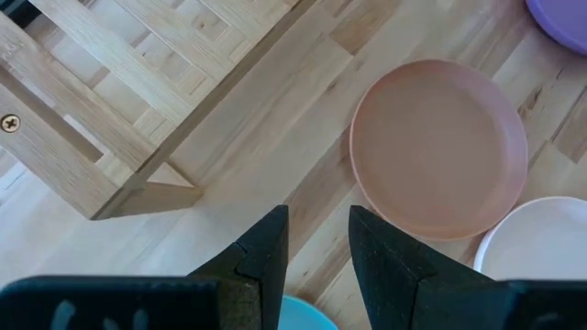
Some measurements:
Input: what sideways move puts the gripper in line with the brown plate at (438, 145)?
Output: Right by 145 millimeters.
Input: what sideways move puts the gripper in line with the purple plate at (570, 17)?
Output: Right by 312 millimeters.
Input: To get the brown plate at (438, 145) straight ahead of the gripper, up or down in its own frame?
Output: Down.
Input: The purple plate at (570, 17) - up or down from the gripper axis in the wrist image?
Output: Up.
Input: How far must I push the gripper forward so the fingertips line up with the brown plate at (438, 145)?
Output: Around 215 millimeters.
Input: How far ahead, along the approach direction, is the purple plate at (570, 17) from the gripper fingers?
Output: Around 292 millimeters.
